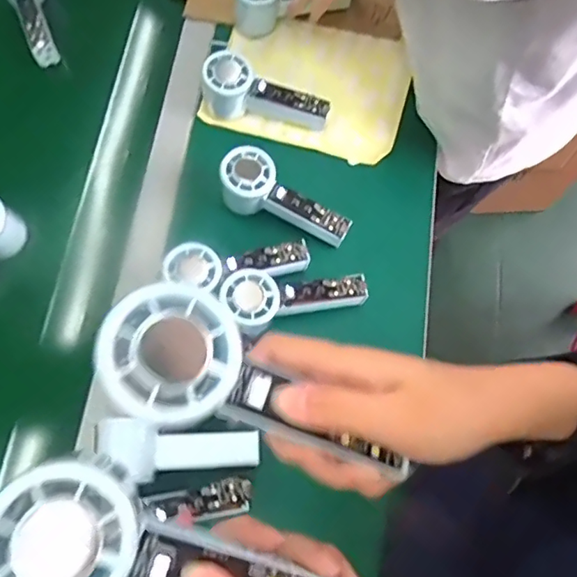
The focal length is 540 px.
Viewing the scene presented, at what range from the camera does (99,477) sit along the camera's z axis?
0.697 ft

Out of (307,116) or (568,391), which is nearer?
(568,391)

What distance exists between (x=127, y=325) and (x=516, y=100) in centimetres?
48.0

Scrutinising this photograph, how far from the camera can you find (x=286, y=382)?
0.242 m

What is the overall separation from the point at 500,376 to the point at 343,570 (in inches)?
4.60

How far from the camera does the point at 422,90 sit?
24.55 inches

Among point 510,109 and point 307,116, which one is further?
point 307,116

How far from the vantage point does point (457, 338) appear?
1390 mm

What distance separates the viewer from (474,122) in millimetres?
579

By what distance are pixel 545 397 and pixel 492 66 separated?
37.5 centimetres

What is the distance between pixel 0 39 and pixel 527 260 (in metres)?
1.202

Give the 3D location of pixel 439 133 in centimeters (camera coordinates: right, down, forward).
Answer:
(17.6, -18.1, 63.0)

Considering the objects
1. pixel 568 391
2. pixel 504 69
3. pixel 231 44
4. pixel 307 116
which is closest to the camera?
pixel 568 391

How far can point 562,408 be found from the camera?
25.8 centimetres

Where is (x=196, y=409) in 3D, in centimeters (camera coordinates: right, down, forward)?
(-3.7, 4.8, 21.6)

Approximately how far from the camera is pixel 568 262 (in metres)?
1.365

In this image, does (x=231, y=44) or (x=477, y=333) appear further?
(x=477, y=333)

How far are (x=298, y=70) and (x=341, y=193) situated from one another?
171 millimetres

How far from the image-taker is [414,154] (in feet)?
2.027

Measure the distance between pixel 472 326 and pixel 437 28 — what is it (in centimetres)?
96.3

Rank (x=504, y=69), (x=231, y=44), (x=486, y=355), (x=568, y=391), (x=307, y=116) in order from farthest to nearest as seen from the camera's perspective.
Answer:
1. (x=486, y=355)
2. (x=231, y=44)
3. (x=307, y=116)
4. (x=504, y=69)
5. (x=568, y=391)

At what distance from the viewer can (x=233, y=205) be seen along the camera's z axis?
591mm

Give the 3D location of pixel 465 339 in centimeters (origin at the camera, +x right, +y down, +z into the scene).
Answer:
(45.4, 13.2, 138.6)
